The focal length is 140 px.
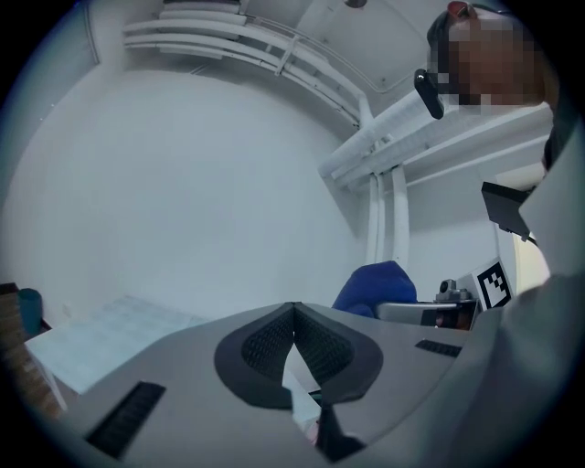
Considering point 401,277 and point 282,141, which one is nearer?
point 401,277

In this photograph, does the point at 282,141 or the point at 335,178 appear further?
the point at 335,178

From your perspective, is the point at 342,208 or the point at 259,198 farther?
the point at 342,208

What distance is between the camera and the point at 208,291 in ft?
2.14

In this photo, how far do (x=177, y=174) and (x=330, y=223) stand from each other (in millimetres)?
1145

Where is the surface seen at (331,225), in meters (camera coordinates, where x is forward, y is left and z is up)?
(1.137, -0.321, 0.076)

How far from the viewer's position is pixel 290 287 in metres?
0.89

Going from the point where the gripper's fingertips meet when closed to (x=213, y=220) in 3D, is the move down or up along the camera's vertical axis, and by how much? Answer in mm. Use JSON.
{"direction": "up", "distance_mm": 131}

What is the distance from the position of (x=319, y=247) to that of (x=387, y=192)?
2.277 feet

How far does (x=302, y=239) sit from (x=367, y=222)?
72.0 cm

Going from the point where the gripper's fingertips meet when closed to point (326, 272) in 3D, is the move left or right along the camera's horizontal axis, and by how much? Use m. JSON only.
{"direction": "right", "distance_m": 0.257}

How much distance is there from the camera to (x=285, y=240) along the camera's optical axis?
0.92 meters

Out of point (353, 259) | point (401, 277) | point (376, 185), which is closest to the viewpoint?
point (401, 277)

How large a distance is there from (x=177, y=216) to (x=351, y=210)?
1389mm

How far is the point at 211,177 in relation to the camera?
0.74 m

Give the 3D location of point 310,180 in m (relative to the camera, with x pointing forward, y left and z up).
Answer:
(1.096, -0.142, 0.448)

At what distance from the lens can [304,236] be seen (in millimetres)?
995

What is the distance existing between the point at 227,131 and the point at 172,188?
570 mm

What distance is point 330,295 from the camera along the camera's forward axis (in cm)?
103.9

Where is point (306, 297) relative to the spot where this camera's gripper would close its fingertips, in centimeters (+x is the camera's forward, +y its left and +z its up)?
(82.8, -8.9, -40.1)

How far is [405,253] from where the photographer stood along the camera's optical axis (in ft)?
2.14

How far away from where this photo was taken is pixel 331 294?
3.430ft

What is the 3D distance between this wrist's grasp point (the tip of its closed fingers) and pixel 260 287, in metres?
0.77

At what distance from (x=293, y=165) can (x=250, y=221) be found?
0.58 meters

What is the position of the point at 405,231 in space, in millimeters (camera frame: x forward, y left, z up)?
(684, -661, 16)

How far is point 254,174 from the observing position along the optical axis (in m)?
0.87

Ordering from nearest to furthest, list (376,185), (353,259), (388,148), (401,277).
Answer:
(401,277)
(388,148)
(376,185)
(353,259)
